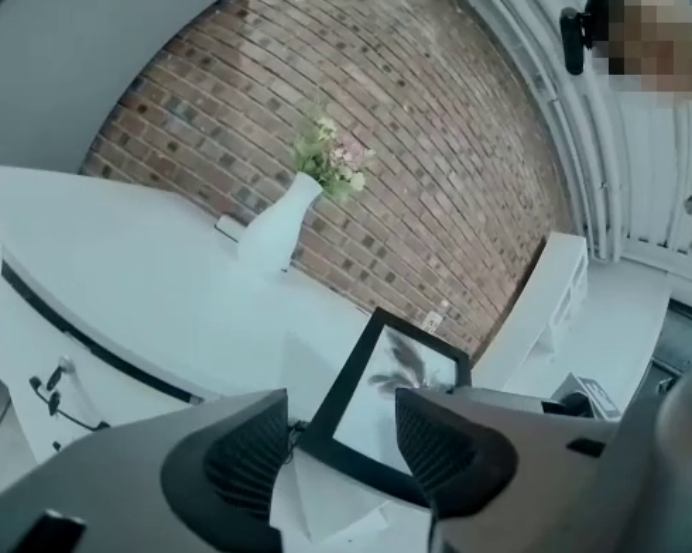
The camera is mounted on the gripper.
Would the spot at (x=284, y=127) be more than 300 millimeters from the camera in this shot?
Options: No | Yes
Yes
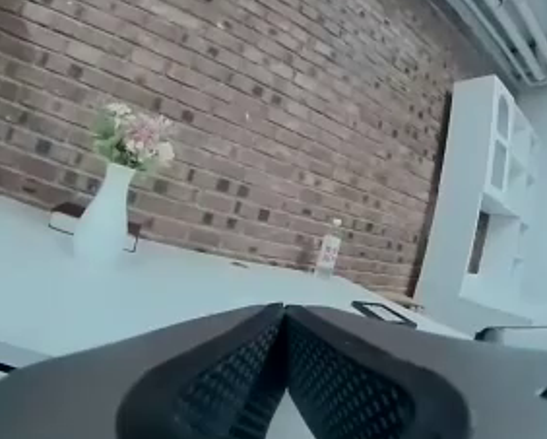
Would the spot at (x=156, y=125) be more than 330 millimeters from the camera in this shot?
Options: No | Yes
Yes
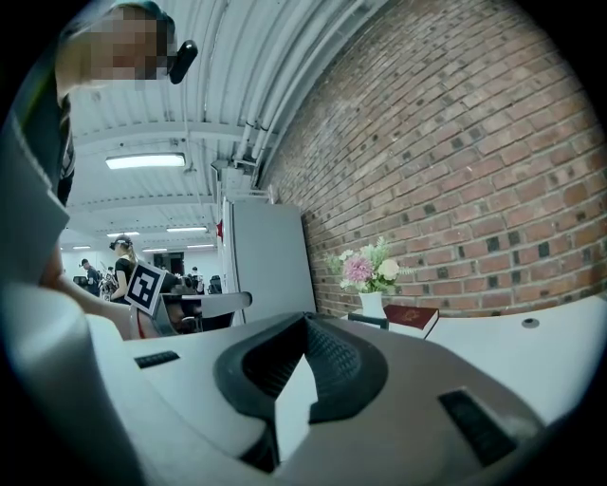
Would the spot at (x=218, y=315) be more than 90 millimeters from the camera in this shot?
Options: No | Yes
Yes
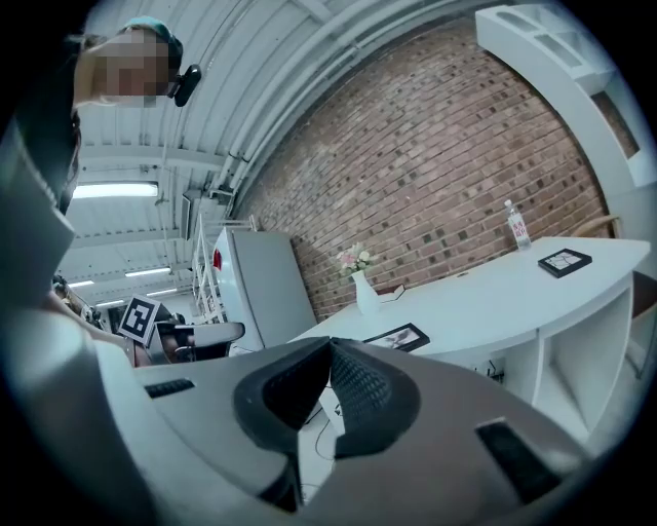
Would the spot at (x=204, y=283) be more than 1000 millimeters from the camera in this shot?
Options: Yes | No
Yes
